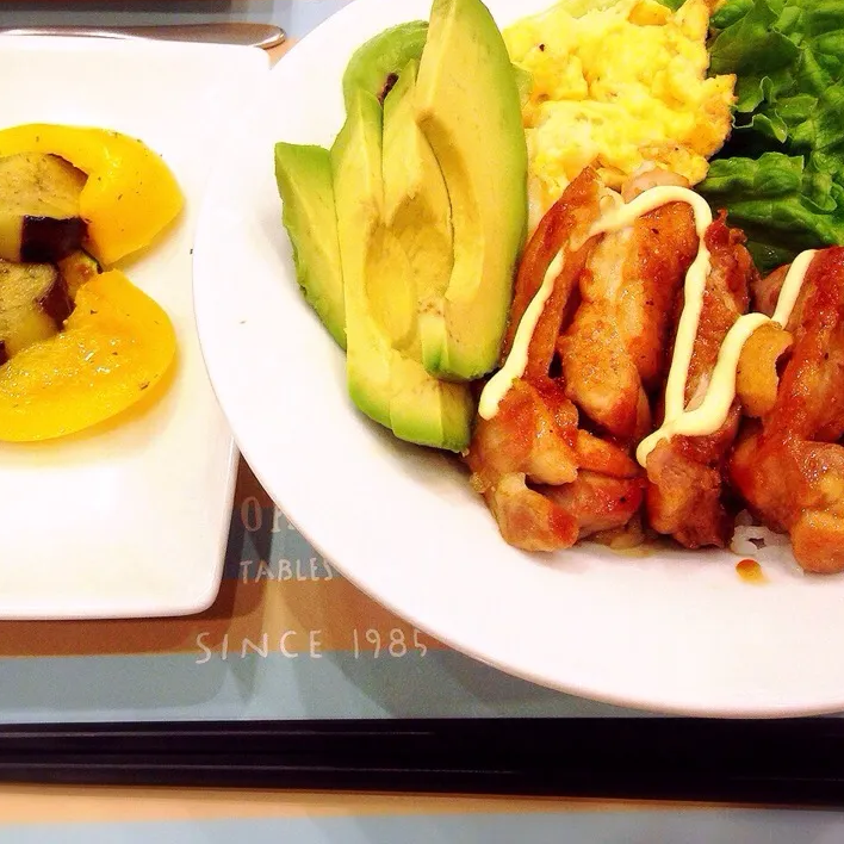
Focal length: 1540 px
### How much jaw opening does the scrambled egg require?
5.5 centimetres.

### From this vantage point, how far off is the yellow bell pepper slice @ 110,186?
43.3 centimetres.

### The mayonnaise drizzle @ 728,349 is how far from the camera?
34.5 centimetres.

